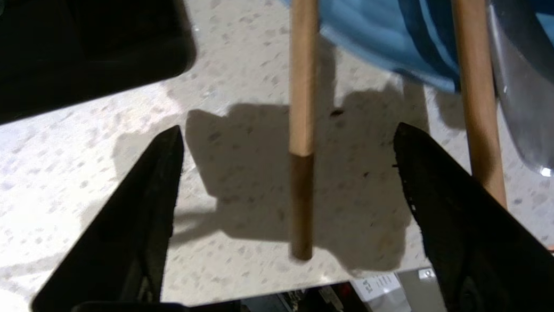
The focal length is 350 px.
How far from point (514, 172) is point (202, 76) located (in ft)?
0.424

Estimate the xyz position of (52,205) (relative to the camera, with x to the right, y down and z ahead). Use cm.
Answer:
(-10.4, 2.3, 15.2)

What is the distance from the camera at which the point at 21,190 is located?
0.497 feet

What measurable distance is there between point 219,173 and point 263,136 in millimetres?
25

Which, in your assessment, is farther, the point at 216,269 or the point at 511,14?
the point at 216,269

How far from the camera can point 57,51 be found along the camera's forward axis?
131mm

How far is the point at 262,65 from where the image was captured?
135 millimetres

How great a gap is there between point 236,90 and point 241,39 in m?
0.020

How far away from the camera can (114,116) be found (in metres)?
0.142

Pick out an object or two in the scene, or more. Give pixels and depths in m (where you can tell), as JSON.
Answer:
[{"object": "spoon", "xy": [530, 108]}, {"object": "chopsticks", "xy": [301, 118]}, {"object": "pale-blue ware", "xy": [369, 23], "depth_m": 0.124}]

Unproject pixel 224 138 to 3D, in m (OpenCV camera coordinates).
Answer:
(-0.022, -0.007, 0.141)

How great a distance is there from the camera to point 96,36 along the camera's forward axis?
0.129 m

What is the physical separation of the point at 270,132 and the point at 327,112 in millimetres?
24

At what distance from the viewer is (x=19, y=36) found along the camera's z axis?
0.131 meters

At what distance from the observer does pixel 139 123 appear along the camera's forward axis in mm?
142

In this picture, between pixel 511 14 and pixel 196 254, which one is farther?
pixel 196 254

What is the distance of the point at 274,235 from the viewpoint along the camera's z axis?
5.88 inches
